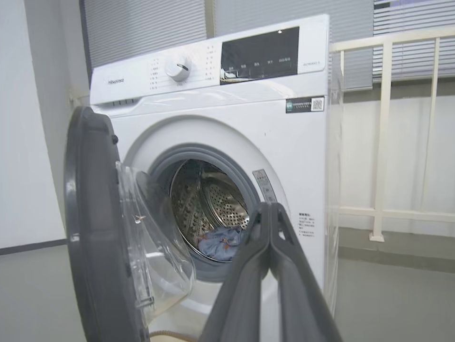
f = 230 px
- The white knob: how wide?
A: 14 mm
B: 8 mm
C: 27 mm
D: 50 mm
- D
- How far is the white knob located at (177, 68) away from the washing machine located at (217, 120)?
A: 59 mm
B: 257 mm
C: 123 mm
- C
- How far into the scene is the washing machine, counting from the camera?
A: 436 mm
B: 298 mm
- A
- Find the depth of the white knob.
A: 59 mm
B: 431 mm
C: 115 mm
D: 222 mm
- B
